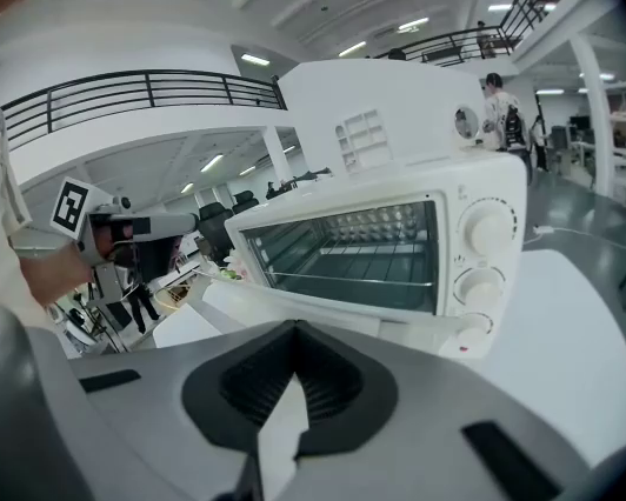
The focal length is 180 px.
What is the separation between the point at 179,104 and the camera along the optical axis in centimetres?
190.3

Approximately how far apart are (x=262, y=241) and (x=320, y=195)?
0.21 m

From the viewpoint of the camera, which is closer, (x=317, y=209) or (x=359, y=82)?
(x=317, y=209)

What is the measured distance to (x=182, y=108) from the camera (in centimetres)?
177.3

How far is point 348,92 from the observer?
108.06 inches

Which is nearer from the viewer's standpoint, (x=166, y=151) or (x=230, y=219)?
(x=230, y=219)

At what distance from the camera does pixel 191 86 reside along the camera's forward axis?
1.95 meters

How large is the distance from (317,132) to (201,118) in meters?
2.39

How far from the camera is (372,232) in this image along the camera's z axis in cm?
44.3

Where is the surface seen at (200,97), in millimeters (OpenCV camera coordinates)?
(-1950, -2727, 2130)

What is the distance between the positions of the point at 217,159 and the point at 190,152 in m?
0.78

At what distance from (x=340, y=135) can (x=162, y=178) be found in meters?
4.68

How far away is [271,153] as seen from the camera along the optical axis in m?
3.45

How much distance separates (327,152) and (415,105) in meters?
2.01

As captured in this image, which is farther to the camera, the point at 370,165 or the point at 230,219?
the point at 370,165

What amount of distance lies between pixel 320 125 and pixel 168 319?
4.16 m

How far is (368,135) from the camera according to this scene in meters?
3.04

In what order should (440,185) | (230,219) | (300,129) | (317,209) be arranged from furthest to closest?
(300,129) → (230,219) → (317,209) → (440,185)

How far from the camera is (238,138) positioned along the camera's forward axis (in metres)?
3.67

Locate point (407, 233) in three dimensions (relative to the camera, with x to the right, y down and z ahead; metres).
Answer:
(0.223, -0.037, 0.397)

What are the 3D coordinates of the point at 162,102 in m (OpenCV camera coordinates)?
(-2.326, -2.318, 1.675)

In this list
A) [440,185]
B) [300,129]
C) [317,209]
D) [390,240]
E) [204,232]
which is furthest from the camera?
[300,129]

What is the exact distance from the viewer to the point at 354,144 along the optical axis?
3241mm
